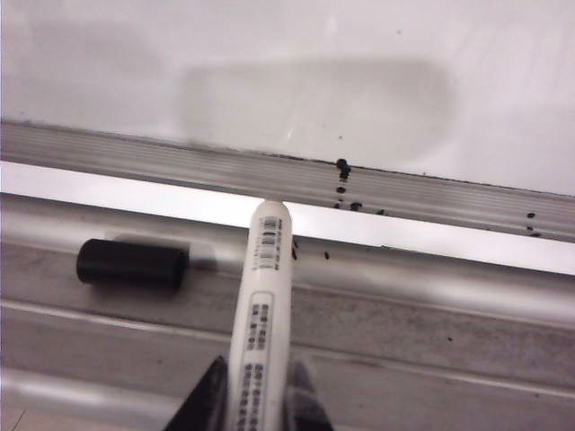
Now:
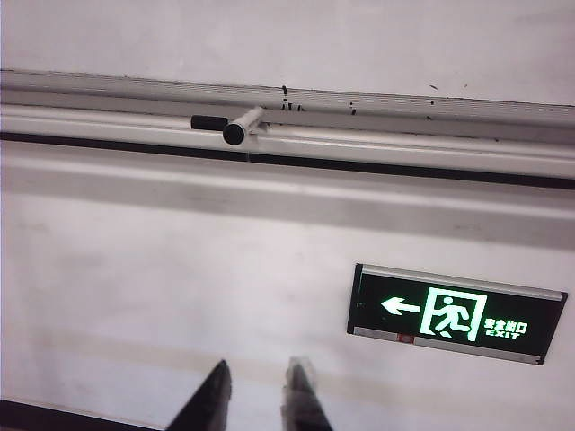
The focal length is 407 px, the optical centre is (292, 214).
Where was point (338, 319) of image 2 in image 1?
out of view
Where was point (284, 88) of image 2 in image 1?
[341, 161]
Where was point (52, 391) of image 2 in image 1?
out of view
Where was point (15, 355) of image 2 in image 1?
out of view
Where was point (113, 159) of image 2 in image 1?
out of view
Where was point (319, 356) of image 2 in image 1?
out of view
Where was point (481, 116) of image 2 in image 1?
out of view
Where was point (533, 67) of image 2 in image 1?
out of view
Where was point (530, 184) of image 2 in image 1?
out of view
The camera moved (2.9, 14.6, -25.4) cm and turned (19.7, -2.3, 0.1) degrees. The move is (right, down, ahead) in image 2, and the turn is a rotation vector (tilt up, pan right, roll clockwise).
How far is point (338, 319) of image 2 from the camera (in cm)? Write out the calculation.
Same point in image 1: out of view, so can't triangulate
Depth by eye: about 47.4 cm
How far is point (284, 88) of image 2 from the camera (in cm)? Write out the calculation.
Same point in image 1: (341, 161)
Lens distortion: small
With the camera's turn undone = (341, 161) rotated by (-19.7, 2.3, -0.1) degrees = (359, 303)
Parallax in y = 303 - 88 = 215 px
Pixels from centre = 303 - 214 = 89 px
Depth = (focal length * move down - pixels from centre * move ahead) / parallax = (407 * 14.6 - 89 * (-25.4)) / 215 = (5942.2 - (-2260.6)) / 215 = 8202.8 / 215 = 38.2 cm
